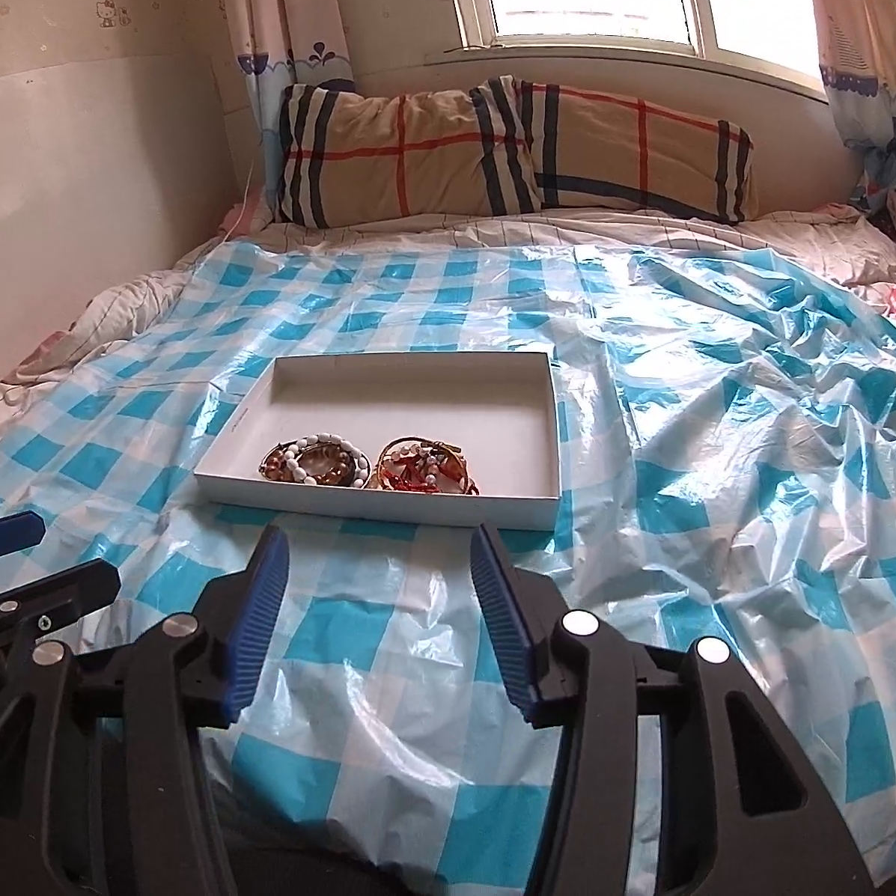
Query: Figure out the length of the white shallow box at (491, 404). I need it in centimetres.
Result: 30.4cm
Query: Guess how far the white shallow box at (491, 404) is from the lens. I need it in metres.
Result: 0.423m
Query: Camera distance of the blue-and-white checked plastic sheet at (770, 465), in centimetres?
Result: 26.7cm
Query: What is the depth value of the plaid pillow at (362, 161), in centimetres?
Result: 94.9cm
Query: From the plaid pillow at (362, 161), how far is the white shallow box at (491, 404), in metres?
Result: 0.808m
